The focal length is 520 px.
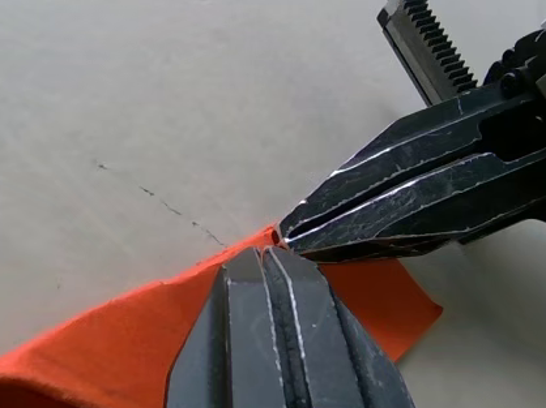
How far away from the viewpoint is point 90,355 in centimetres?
7.7

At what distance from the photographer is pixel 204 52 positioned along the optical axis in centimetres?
15.1

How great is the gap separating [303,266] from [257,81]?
8.6 cm

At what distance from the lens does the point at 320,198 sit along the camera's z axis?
0.384ft

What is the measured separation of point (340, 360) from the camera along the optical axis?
0.214 ft

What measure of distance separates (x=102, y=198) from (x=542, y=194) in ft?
0.331

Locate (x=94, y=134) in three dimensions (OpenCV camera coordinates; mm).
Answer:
(-40, -15, 112)

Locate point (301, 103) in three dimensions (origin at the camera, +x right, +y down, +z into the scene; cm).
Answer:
(0.8, -3.1, 16.3)

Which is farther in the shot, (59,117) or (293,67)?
(293,67)

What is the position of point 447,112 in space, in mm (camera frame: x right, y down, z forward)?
(41, -21, 127)

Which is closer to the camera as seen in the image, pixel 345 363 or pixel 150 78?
pixel 345 363

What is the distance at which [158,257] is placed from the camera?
105mm

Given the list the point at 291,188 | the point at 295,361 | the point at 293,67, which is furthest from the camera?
the point at 293,67

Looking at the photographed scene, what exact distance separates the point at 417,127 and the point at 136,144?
6.5 cm

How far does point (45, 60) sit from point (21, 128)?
0.071 feet

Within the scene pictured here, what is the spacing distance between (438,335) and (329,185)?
54 mm

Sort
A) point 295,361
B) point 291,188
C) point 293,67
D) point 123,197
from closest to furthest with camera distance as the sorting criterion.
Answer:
point 295,361 < point 123,197 < point 291,188 < point 293,67

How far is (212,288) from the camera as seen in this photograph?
3.35 inches

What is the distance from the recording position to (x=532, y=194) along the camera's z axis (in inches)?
4.94

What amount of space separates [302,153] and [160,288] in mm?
69

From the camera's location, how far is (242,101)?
0.483 ft

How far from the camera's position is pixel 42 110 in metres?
0.108

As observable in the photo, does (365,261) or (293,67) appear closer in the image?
(365,261)
